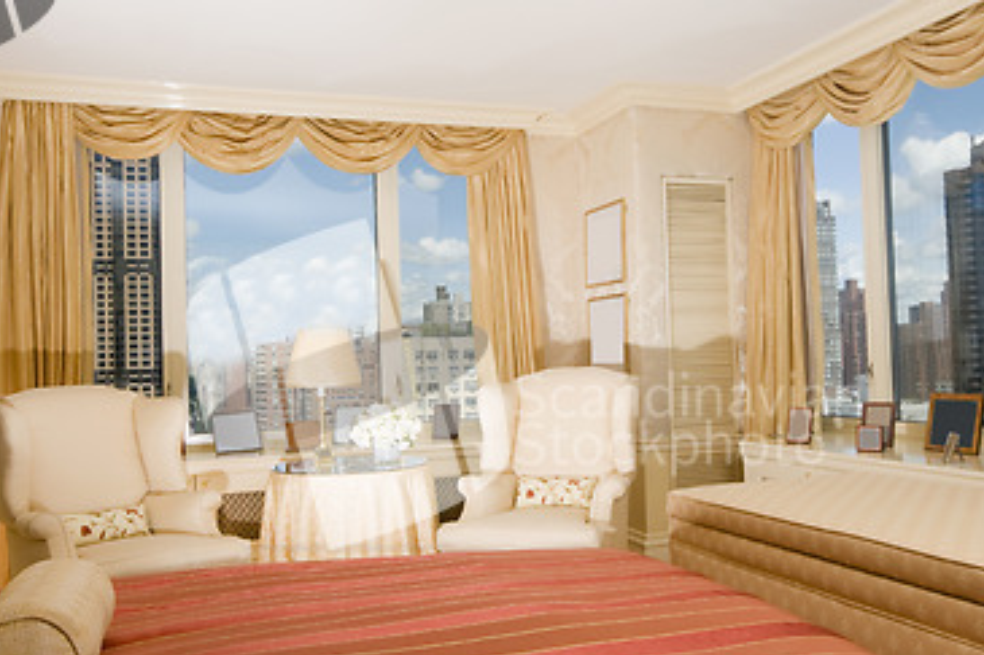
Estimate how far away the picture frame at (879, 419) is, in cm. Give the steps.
Edges: (885, 401), (886, 448)
Physical size ≈ 22.9 cm
Size in the image = sqrt((886 - 885)^2 + (448 - 401)^2) = 47 px
Focal length ≈ 890 px
Depth = focal length * physical size / size in the image = 890 * 22.9 / 47 = 433.6 cm
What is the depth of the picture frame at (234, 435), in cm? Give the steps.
Edges: (212, 432), (261, 432)
Physical size ≈ 27.1 cm
Size in the image = 261 - 212 = 49 px
Depth = focal length * physical size / size in the image = 890 * 27.1 / 49 = 492.2 cm
